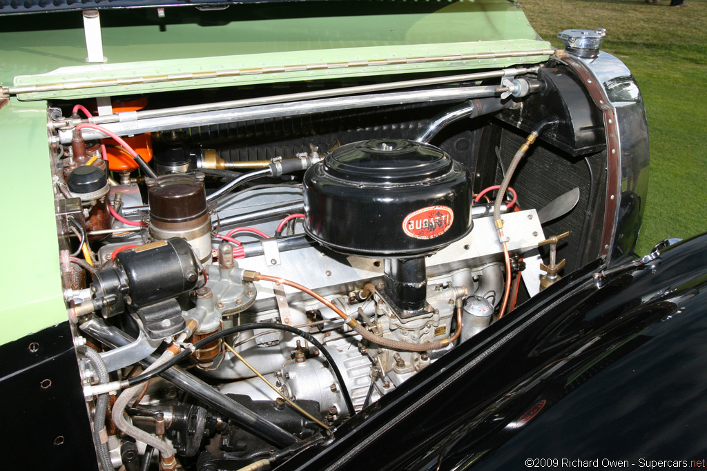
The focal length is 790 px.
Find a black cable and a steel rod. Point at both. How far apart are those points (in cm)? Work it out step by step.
Black cable: pixel (245, 328), depth: about 116.8 cm
Steel rod: pixel (285, 110), depth: about 138.6 cm
Difference in the image plane: about 36.0 cm
Depth difference = 138.6 - 116.8 = 21.8 cm
Straight-line distance = sqrt(difference in the image plane^2 + depth difference^2) = sqrt(36.0^2 + 21.8^2) = 42.1 cm
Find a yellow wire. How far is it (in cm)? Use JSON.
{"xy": [273, 387], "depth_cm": 124.0}
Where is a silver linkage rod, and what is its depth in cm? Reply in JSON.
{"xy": [317, 94], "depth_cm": 142.5}
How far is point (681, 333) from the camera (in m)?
1.15
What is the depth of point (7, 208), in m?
1.04
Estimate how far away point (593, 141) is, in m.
1.44
